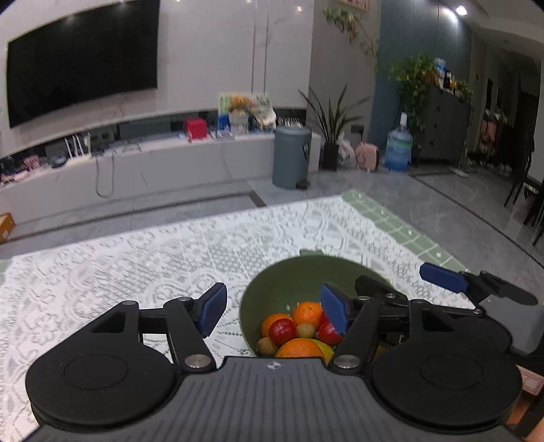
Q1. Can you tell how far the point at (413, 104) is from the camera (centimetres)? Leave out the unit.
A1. 215.8

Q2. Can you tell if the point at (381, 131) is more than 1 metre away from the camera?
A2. Yes

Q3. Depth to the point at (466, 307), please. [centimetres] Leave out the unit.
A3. 35.1

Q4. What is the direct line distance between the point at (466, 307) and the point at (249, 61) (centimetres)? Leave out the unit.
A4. 193.6

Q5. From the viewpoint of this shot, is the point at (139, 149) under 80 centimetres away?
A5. No

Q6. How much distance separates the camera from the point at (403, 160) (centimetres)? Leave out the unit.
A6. 224.9

